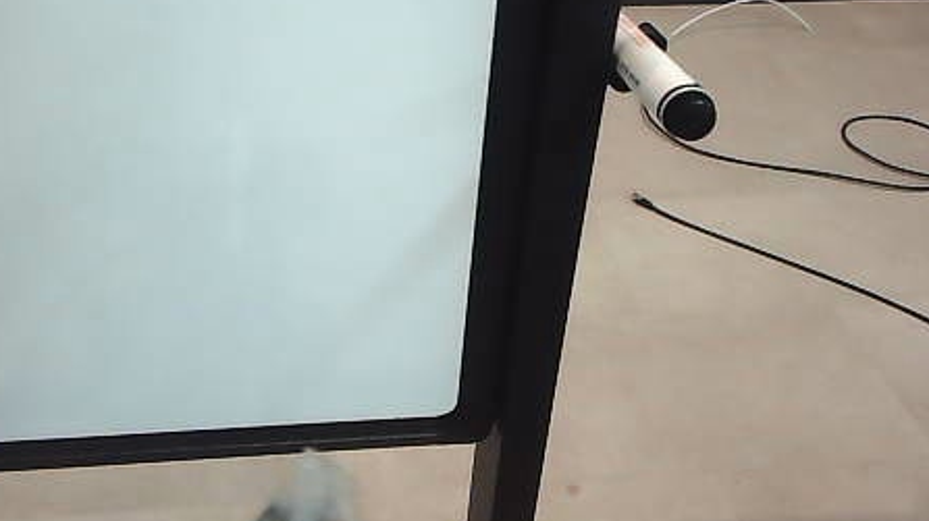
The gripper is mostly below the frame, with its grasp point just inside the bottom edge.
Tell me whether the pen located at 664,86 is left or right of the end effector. right
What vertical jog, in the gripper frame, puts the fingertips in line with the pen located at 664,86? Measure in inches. down: 1.8
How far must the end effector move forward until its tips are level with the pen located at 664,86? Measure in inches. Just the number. 7.2
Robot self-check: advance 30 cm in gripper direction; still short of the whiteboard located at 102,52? nope
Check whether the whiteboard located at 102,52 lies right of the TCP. nope
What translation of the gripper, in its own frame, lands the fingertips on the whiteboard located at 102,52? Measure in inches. left: 3.3, down: 1.9, forward: 8.1
